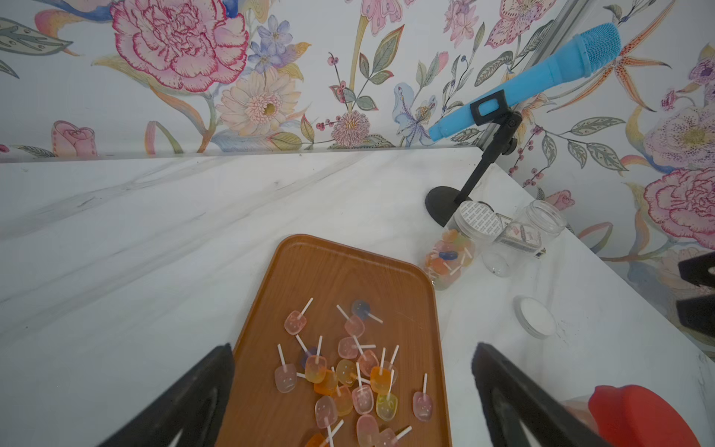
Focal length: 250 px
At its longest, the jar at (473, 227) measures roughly 117 mm.
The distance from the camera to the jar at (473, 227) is 283 mm.
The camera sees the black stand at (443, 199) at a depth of 483 mm.
